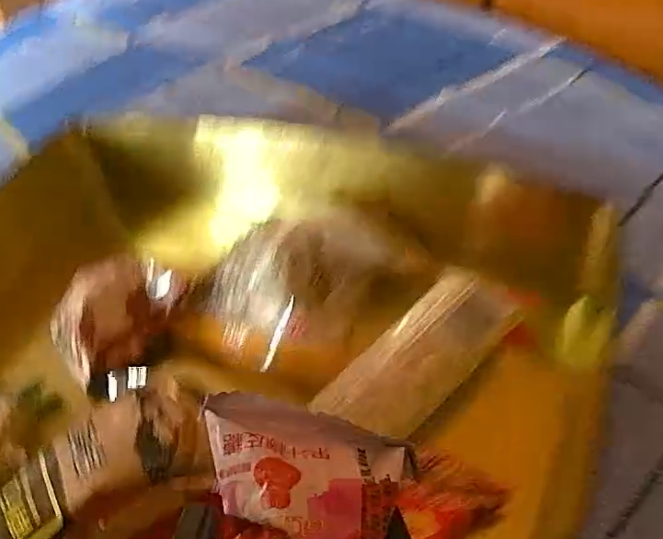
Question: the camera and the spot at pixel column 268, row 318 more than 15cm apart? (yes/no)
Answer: Yes.

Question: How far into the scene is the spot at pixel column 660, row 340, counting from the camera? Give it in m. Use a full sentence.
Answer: Measured from the camera, the spot at pixel column 660, row 340 is 0.199m away.

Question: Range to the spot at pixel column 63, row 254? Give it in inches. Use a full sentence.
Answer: The distance between the lens and the spot at pixel column 63, row 254 is 10.9in.

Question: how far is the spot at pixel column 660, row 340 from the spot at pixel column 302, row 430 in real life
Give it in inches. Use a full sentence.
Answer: From the spot at pixel column 302, row 430 to the spot at pixel column 660, row 340 it is 6.6in.

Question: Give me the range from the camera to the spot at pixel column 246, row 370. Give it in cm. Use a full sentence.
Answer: The range from the camera to the spot at pixel column 246, row 370 is 19.6cm.

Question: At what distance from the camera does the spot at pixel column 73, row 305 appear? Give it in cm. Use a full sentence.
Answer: In this image, the depth of the spot at pixel column 73, row 305 is roughly 19.9cm.

